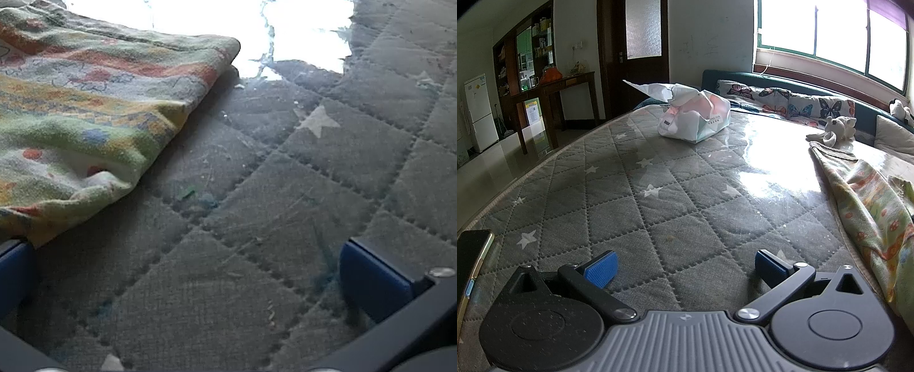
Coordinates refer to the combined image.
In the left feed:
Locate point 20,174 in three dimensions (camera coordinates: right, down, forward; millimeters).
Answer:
(-85, -4, 178)

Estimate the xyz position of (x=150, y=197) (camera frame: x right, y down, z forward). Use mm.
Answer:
(-30, 5, 181)

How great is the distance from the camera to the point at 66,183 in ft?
0.586

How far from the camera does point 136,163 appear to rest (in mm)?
180

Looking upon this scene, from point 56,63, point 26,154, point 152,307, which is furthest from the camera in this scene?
point 56,63

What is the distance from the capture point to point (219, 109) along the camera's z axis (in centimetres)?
22.5

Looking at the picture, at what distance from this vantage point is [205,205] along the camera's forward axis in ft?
0.589

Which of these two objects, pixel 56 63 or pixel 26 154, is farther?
pixel 56 63

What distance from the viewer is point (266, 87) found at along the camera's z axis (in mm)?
241

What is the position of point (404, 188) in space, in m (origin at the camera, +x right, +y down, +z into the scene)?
(0.075, 0.002, 0.191)

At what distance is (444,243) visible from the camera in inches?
6.69

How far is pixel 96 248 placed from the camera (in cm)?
16.1

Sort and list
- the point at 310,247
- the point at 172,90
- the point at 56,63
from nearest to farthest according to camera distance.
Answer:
the point at 310,247 < the point at 172,90 < the point at 56,63

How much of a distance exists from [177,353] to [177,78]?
0.139m

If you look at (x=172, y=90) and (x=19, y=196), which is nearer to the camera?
(x=19, y=196)

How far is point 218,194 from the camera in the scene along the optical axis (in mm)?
184

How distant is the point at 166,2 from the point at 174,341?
0.257m

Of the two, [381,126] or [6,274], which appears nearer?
[6,274]

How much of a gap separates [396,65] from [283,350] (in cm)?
20.0

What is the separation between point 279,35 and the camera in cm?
28.7

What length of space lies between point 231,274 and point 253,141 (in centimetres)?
7.2

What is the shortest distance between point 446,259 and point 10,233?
0.516 feet

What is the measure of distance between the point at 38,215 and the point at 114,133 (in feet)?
0.181
